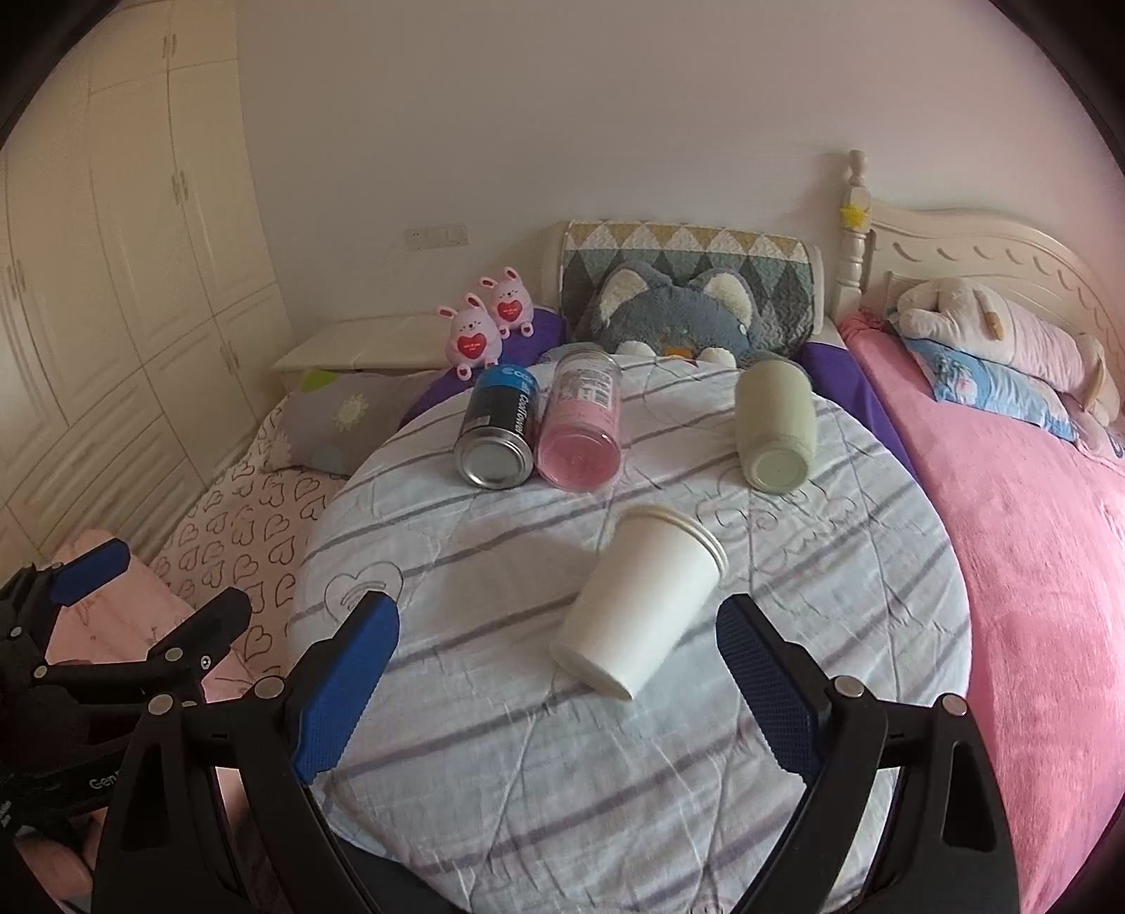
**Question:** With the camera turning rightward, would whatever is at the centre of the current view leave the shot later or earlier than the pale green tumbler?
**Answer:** earlier

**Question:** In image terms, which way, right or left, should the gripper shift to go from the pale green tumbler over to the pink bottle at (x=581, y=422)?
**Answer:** left

